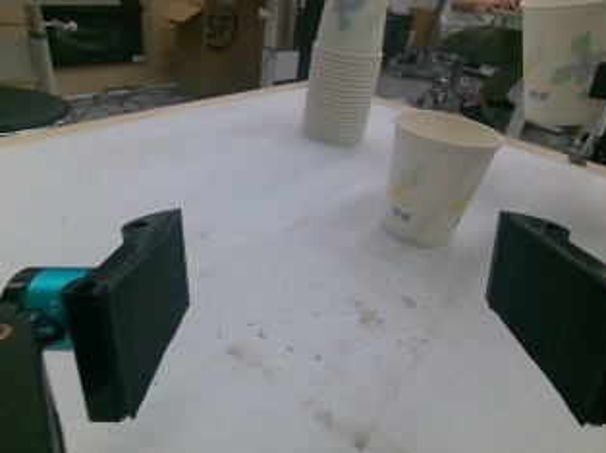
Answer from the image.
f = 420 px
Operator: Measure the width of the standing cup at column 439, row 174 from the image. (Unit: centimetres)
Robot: Around 5.9 centimetres across.
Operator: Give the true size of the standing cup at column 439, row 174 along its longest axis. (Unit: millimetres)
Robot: It's 97 millimetres long.
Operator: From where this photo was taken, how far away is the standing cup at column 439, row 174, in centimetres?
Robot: Its depth is about 26.7 centimetres.
